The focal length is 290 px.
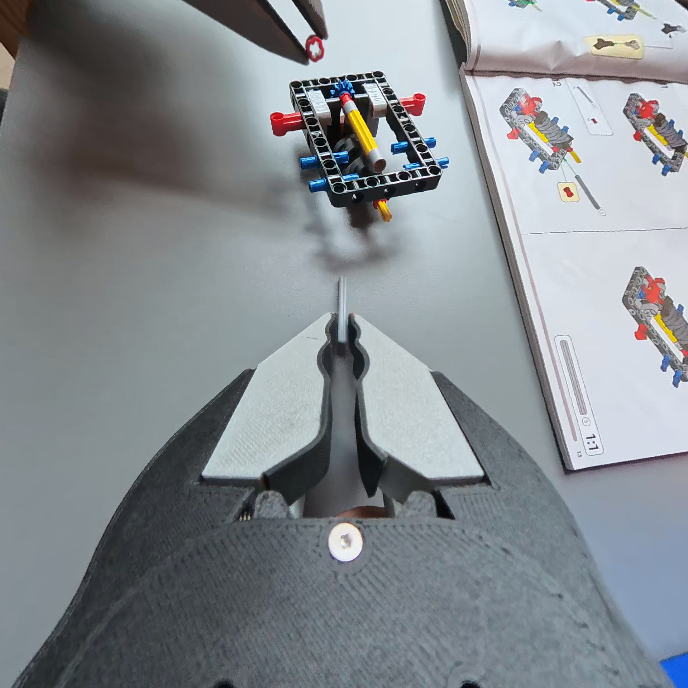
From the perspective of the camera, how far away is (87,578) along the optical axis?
0.160 ft

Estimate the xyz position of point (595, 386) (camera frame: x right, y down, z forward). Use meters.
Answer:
(0.138, 0.023, 0.158)

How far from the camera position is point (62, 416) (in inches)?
5.12

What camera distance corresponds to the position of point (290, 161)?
0.575 ft

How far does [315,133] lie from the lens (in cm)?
14.6

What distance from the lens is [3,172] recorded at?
0.154 meters

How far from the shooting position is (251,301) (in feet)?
0.500

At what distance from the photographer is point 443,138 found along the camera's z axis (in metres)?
0.193

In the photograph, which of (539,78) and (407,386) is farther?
(539,78)

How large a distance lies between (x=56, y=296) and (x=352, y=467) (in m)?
0.168

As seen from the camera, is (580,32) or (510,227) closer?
(510,227)

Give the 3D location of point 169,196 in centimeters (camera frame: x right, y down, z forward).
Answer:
(-9.8, -8.2, 16.1)

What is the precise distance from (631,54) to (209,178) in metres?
0.311

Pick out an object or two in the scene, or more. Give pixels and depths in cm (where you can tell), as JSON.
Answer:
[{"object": "thin grey axle", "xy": [342, 301], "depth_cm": 15.3}, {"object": "grey table", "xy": [149, 260], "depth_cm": 15.1}, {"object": "open instruction booklet", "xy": [595, 242], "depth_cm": 18.1}, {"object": "red bush", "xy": [315, 47]}]

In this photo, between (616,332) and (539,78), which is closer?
(616,332)

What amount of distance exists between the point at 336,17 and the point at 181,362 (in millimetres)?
263

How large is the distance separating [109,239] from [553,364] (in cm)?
24.7

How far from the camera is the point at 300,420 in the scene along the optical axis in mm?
78
